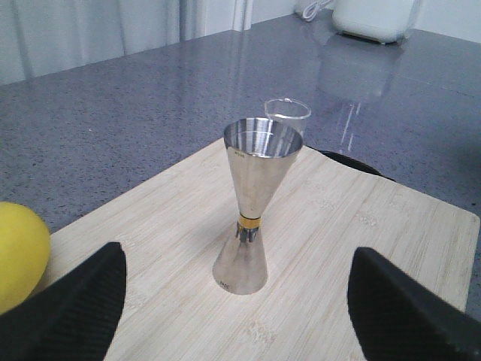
Suppose the camera faces due south. Is the jigger near (x=263, y=147) on the east or west side of the lemon near (x=24, y=232)?
west
If the jigger near (x=263, y=147) slid into the lemon near (x=24, y=232), which way would the lemon near (x=24, y=232) get knocked from the camera's view, right or left?
left
Sliding a ruler held flat across the picture from its bottom edge upward, which of the jigger near (x=263, y=147) or the lemon near (x=24, y=232) does the ruler reach first?
the lemon
